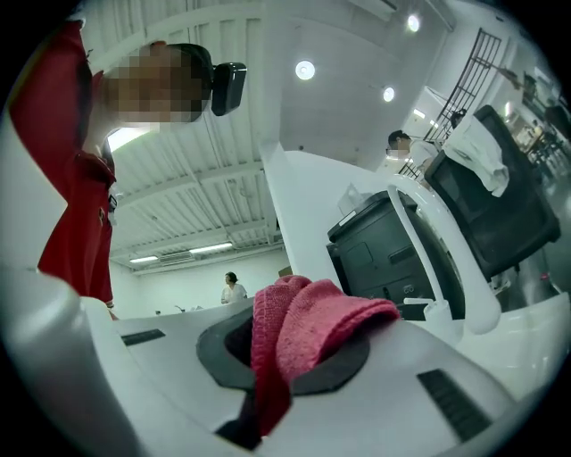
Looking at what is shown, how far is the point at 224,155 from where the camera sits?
5.881 ft

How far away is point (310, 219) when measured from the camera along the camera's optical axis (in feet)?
3.32

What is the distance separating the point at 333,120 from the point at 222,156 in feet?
11.54

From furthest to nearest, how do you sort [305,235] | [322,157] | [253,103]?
[322,157] > [253,103] > [305,235]

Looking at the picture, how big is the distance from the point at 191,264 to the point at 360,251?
15.379 feet

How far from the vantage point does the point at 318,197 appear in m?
2.26

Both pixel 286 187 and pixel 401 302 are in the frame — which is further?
pixel 286 187

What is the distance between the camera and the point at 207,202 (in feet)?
8.23

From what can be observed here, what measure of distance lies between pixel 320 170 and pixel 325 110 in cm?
216.0

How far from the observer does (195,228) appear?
3173 millimetres

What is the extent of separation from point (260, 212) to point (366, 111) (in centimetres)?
441.3

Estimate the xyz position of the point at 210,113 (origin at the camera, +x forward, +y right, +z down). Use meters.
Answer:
(1.206, -0.938, -1.368)

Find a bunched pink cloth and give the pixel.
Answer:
(303, 330)

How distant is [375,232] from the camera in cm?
62.5

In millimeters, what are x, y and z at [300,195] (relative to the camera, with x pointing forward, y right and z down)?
(1115, 104, -263)

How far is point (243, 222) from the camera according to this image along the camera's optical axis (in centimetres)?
354.9

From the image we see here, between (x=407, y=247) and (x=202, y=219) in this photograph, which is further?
(x=202, y=219)

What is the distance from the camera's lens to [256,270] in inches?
151.99
